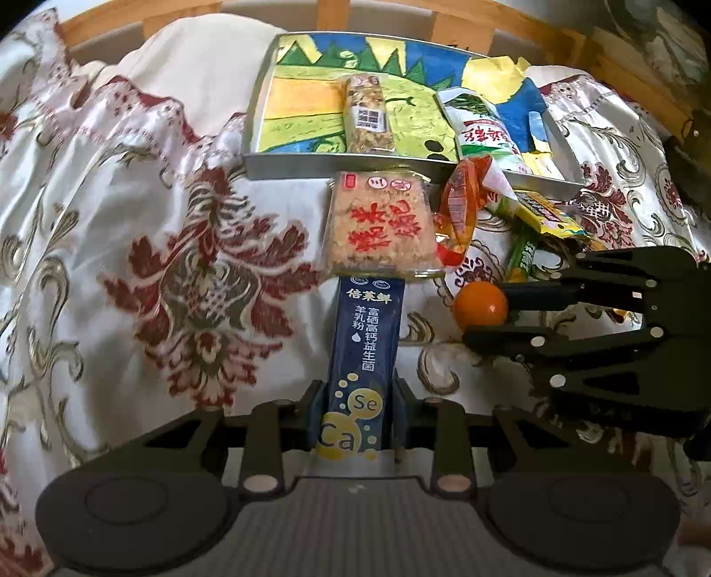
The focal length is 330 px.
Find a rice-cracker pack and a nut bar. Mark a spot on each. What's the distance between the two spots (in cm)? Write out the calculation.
Rice-cracker pack: pixel (380, 224), depth ≈ 22.4 cm
Nut bar: pixel (365, 113), depth ≈ 27.0 cm
Offset in the image plane ≈ 12.5 cm
Depth offset = 27.0 - 22.4 = 4.6 cm
Total distance = √(offset in the image plane² + depth offset²) = √(12.5² + 4.6²) = 13.3 cm
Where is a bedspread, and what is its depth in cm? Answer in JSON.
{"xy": [155, 248], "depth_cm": 20.2}
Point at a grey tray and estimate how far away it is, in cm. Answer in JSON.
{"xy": [310, 165], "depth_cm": 25.7}
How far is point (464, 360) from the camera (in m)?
0.181
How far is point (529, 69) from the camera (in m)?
0.386
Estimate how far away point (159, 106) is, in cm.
24.0
